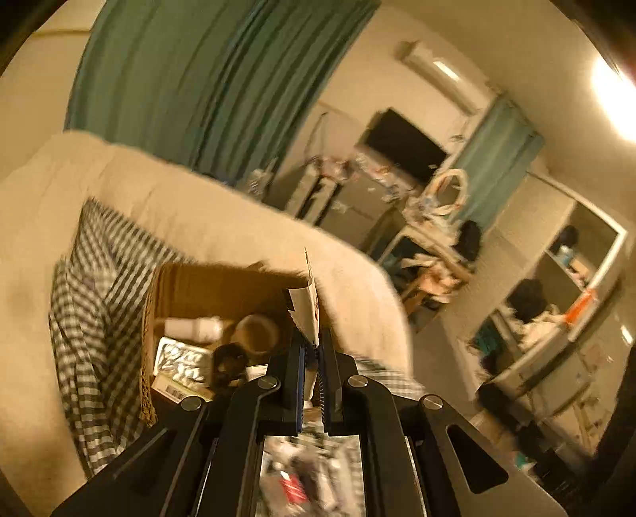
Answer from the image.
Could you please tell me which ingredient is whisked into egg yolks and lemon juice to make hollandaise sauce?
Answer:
Melted butter
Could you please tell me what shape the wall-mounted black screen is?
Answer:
The black screen is rectangular.
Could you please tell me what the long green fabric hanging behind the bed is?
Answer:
It is a curtain.
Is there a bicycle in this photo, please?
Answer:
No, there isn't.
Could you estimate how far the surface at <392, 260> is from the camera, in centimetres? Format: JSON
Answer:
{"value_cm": 212.9}
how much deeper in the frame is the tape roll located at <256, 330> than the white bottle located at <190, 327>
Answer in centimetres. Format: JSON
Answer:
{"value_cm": 7.7}
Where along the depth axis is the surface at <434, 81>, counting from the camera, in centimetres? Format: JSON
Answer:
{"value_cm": 148.4}
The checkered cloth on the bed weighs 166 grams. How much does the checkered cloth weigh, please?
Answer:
The checkered cloth weighs 166 grams.
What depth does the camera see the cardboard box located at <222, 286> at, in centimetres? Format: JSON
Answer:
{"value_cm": 37.9}
